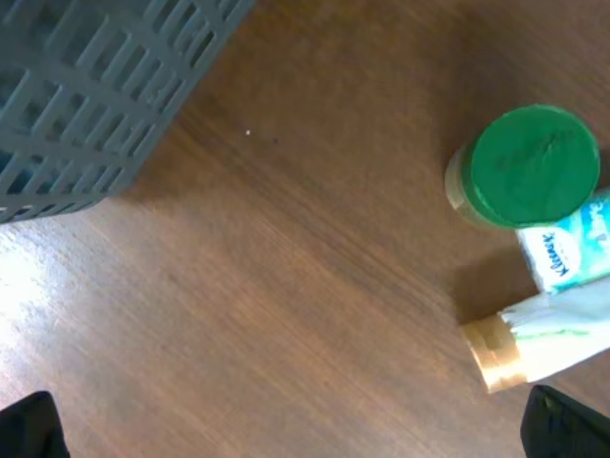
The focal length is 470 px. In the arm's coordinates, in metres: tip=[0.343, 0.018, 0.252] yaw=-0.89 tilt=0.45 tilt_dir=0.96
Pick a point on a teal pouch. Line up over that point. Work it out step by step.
Teal pouch: pixel (602, 241)
Where the gripper would land: (342, 287)
Offset right in the picture ≈ 0.165 m
Offset up in the picture ≈ 0.036 m
Picture right, in the arm's axes = (cos(yaw), sin(yaw)) = (cos(-0.89), sin(-0.89)) = (0.629, -0.777)
Picture up, in the arm's axes = (-sin(yaw), cos(yaw)) = (0.777, 0.629)
Move = offset right × picture right + offset up × picture up = 0.165 × (0.629, -0.777) + 0.036 × (0.777, 0.629) = (0.132, -0.106) m
New position = tip + move = (0.343, 0.018) + (0.132, -0.106) = (0.475, -0.088) m
Length of the move = √(0.132² + (-0.106)²) = 0.169 m
Lined up to begin with (within 0.02 m)? 0.169 ≥ 0.02, so no
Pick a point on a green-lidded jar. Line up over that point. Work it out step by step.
Green-lidded jar: pixel (523, 174)
Where the gripper would land: (342, 287)
Offset right in the picture ≈ 0.100 m
Offset up in the picture ≈ 0.071 m
Picture right, in the arm's axes = (cos(yaw), sin(yaw)) = (cos(-0.89), sin(-0.89)) = (0.629, -0.777)
Picture up, in the arm's axes = (-sin(yaw), cos(yaw)) = (0.777, 0.629)
Move = offset right × picture right + offset up × picture up = 0.100 × (0.629, -0.777) + 0.071 × (0.777, 0.629) = (0.118, -0.033) m
New position = tip + move = (0.343, 0.018) + (0.118, -0.033) = (0.461, -0.015) m
Length of the move = √(0.118² + (-0.033)²) = 0.123 m
Lined up to begin with (within 0.02 m)? 0.123 ≥ 0.02, so no
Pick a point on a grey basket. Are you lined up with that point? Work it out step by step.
Grey basket: pixel (12, 87)
Where the gripper would land: (342, 287)
Offset right in the picture ≈ -0.121 m
Offset up in the picture ≈ 0.094 m
Picture right, in the arm's axes = (cos(yaw), sin(yaw)) = (cos(-0.89), sin(-0.89)) = (0.629, -0.777)
Picture up, in the arm's axes = (-sin(yaw), cos(yaw)) = (0.777, 0.629)
Move = offset right × picture right + offset up × picture up = -0.121 × (0.629, -0.777) + 0.094 × (0.777, 0.629) = (-0.003, 0.153) m
New position = tip + move = (0.343, 0.018) + (-0.003, 0.153) = (0.340, 0.171) m
Length of the move = √((-0.003)² + 0.153²) = 0.153 m
Lined up (within 0.02 m)? 0.153 ≥ 0.02, so no
